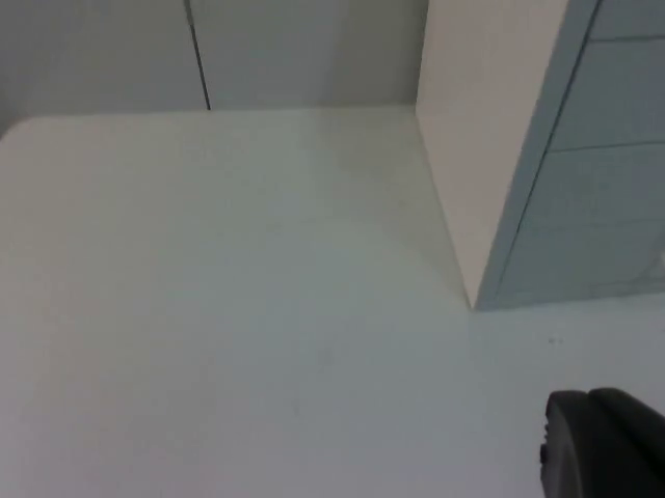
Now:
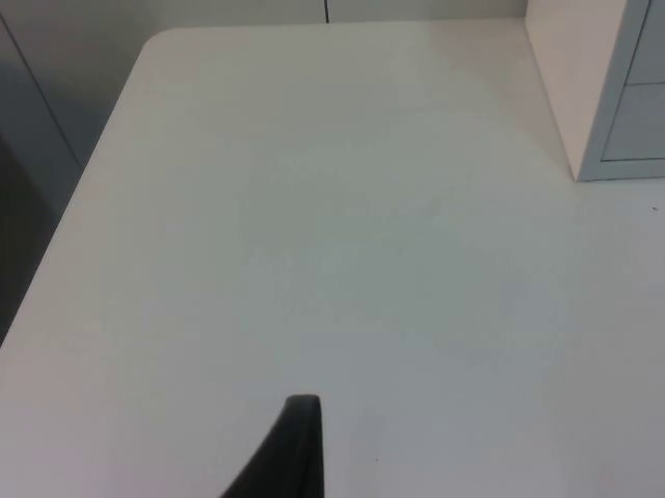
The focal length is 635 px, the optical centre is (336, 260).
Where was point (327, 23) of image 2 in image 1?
[209, 110]
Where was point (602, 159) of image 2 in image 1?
[498, 291]
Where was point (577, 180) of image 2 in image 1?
[474, 308]
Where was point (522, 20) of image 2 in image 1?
[413, 109]
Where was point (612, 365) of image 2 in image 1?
out of view
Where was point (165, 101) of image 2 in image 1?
[24, 215]
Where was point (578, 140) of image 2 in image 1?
[473, 270]
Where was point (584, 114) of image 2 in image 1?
[478, 248]
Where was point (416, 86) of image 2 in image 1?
[306, 191]
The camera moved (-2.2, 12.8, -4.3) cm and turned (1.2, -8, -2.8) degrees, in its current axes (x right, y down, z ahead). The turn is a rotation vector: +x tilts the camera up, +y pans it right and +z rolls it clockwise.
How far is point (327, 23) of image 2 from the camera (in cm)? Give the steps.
In image 1: (209, 110)
Lens distortion: small
Corrected for the turn = (209, 110) rotated by (-1.2, 8, 2.8) degrees = (307, 123)
Shift in y = 123 - 23 = 100 px
Pixels from centre = 123 - 260 = -137 px
Depth = (focal length × move down - pixels from centre × move ahead) / shift = (635 × 12.8 - (-137) × (-4.3)) / 100 = (8128 - 589.1) / 100 = 7538.9 / 100 = 75.4 cm
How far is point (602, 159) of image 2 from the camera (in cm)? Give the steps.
In image 1: (498, 291)
Lens distortion: small
Corrected for the turn = (498, 291) rotated by (-1.2, 8, 2.8) degrees = (595, 317)
Shift in y = 317 - 159 = 158 px
Pixels from centre = 317 - 260 = 57 px
Depth = (focal length × move down - pixels from centre × move ahead) / shift = (635 × 12.8 - 57 × (-4.3)) / 158 = (8128 - (-245.1)) / 158 = 8373.1 / 158 = 53.0 cm
